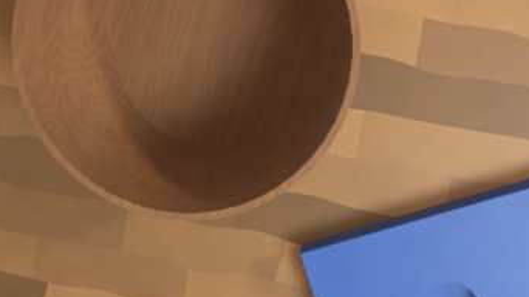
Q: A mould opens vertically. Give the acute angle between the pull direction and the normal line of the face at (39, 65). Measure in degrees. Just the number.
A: 88
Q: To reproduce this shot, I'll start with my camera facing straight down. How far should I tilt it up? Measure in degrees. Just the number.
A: 12
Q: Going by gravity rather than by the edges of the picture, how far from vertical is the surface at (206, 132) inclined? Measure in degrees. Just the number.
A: 90
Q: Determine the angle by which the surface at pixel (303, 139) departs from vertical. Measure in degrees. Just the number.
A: 11
